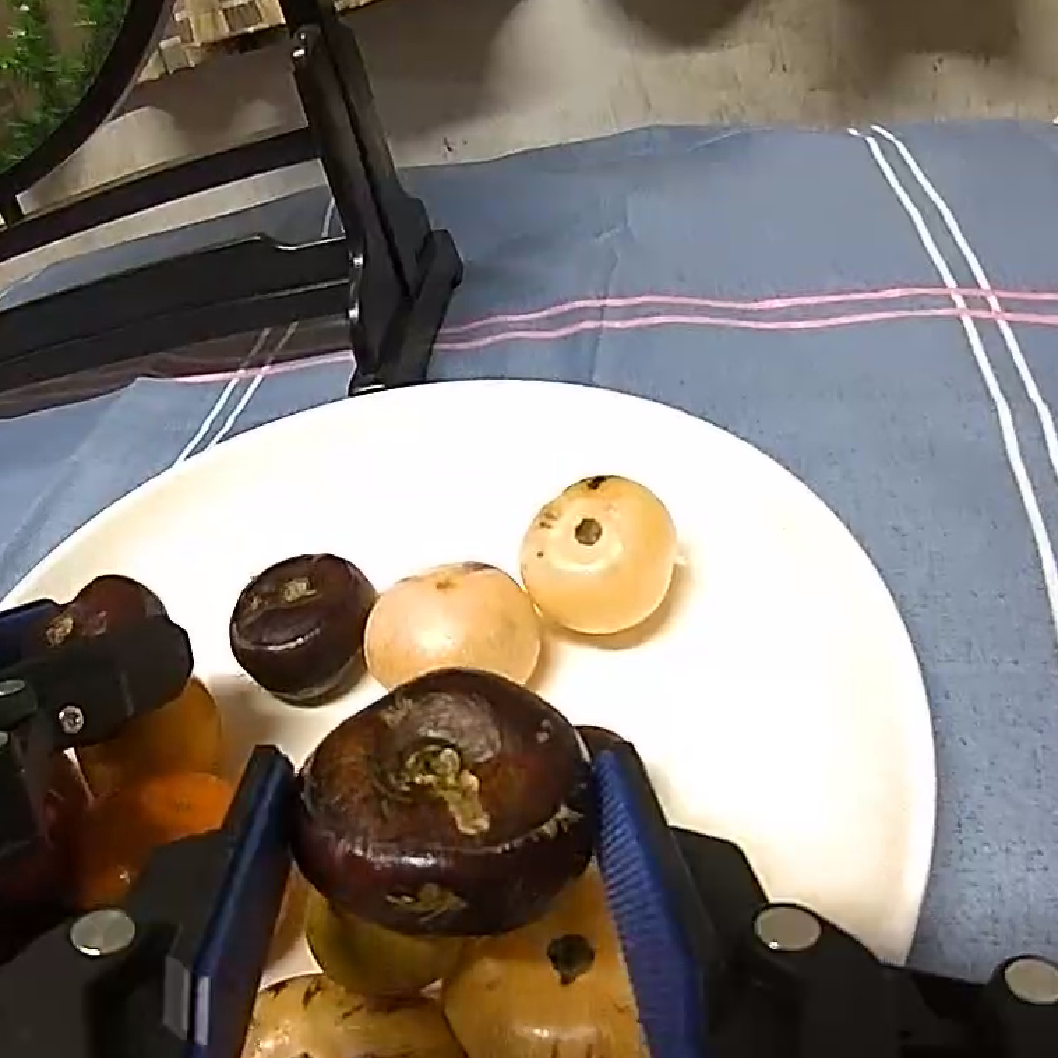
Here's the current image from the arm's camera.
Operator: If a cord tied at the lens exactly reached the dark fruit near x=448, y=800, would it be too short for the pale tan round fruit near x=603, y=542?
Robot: Yes.
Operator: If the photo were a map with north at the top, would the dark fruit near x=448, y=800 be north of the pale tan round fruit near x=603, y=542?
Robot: No.
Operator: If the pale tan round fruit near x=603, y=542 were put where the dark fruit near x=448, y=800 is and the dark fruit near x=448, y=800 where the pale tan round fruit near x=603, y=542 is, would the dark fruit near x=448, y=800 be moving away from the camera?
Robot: Yes.
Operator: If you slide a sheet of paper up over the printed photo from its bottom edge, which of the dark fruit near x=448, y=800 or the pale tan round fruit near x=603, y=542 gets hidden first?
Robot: The dark fruit.
